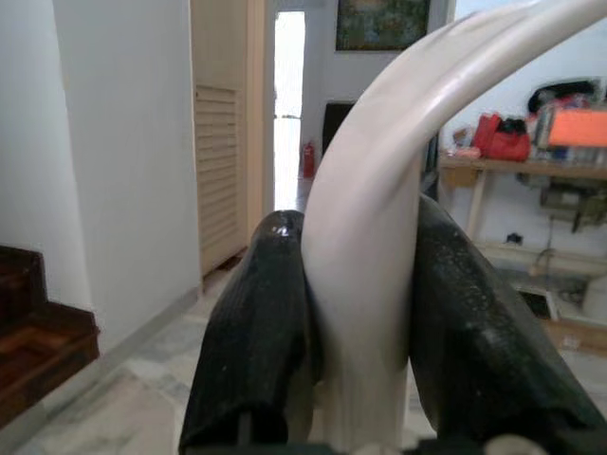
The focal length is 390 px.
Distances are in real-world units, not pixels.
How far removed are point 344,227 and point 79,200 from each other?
1122 millimetres

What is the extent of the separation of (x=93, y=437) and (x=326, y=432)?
1.133 meters

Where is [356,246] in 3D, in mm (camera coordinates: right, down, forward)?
(8, 4, 61)

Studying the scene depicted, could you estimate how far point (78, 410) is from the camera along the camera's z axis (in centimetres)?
102.3

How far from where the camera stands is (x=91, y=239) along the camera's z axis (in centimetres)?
105.3

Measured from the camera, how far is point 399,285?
66 millimetres

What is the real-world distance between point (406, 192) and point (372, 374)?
0.036m

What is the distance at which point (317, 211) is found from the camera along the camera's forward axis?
66 millimetres

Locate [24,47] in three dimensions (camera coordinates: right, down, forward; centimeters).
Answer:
(-68.4, -41.6, 93.9)

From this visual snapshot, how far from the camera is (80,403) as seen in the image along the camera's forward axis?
1.047m

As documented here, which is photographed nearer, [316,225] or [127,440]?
[316,225]

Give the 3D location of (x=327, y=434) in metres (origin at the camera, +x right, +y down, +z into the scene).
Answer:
(0.005, 0.045, 0.080)

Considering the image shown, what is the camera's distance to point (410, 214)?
6.2cm

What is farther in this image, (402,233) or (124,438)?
(124,438)

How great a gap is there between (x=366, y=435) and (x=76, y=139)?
1113 millimetres

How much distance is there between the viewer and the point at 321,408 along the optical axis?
0.077 metres

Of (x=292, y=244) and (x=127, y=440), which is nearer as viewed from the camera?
(x=292, y=244)

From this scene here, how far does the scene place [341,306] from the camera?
0.066m

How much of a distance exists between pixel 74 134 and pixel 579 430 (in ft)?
3.737

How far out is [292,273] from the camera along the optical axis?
0.215 ft
